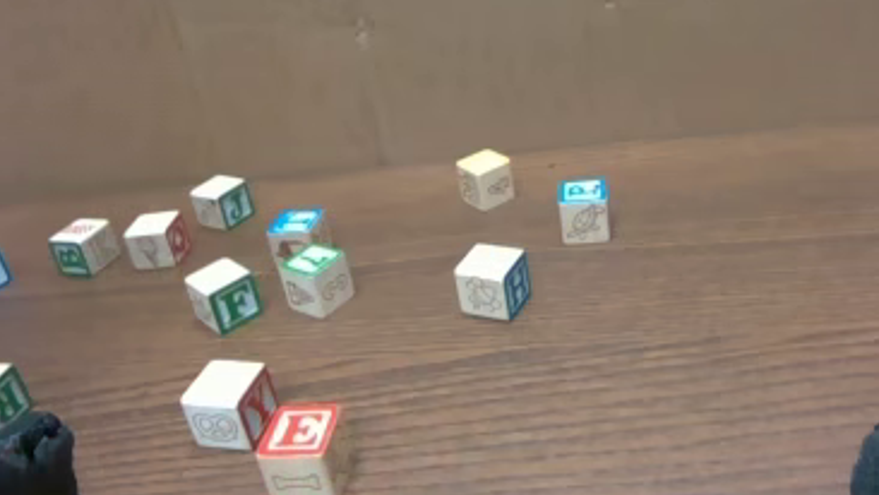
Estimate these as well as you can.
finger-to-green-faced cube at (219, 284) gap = 0.39 meters
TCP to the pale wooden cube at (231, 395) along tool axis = 0.21 meters
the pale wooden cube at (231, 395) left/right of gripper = left
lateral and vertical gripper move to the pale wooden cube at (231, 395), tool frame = left: 0.12 meters, down: 0.17 meters
